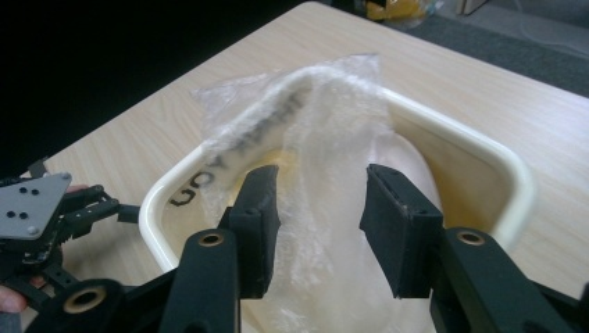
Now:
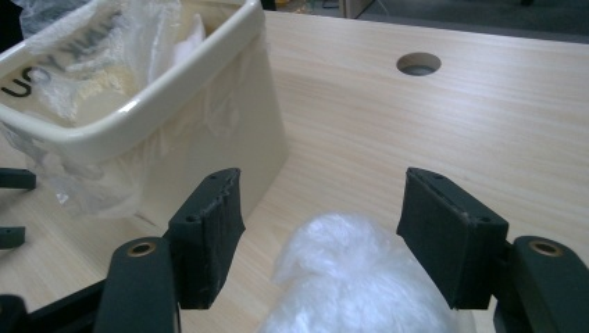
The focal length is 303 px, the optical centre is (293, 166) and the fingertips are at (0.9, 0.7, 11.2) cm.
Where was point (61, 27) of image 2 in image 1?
[236, 124]
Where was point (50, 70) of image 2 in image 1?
[215, 170]
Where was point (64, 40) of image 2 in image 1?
[236, 138]
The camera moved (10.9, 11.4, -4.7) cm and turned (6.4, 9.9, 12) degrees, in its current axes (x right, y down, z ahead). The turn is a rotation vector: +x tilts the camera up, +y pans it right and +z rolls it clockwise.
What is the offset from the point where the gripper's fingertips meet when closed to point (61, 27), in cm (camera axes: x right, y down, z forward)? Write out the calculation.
Same point in image 1: (236, 124)
Lens distortion: small
Without the rotation = (236, 124) rotated by (-6.4, -9.9, -12) degrees = (176, 176)
Shift in y = 176 - 27 = 149 px
Pixels from centre = 176 - 166 = 10 px
Depth = (focal length · move down - pixels from centre · move ahead) / shift = (303 · 11.4 - 10 · (-4.7)) / 149 = (3454.2 - (-47)) / 149 = 3501.2 / 149 = 23.5 cm
Right of the camera ≈ -18.2 cm
Down from the camera ≈ -10.9 cm
Offset = (right, down, depth) - fingertips = (-18.2, -10.9, 23.5) - (0.9, 0.7, 11.2) = (-19.1, -11.6, 12.3) cm
Between the fingers? no
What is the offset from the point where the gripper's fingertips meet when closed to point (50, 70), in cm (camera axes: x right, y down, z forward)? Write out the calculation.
Same point in image 1: (215, 170)
Lens distortion: small
Without the rotation = (215, 170) rotated by (-6.4, -9.9, -12) degrees = (162, 228)
Shift in y = 228 - 70 = 158 px
Pixels from centre = 228 - 166 = 62 px
Depth = (focal length · move down - pixels from centre · move ahead) / shift = (303 · 11.4 - 62 · (-4.7)) / 158 = (3454.2 - (-291.4)) / 158 = 3745.6 / 158 = 23.7 cm
Right of the camera ≈ -19.2 cm
Down from the camera ≈ -7.6 cm
Offset = (right, down, depth) - fingertips = (-19.2, -7.6, 23.7) - (0.9, 0.7, 11.2) = (-20.1, -8.3, 12.5) cm
Between the fingers? no
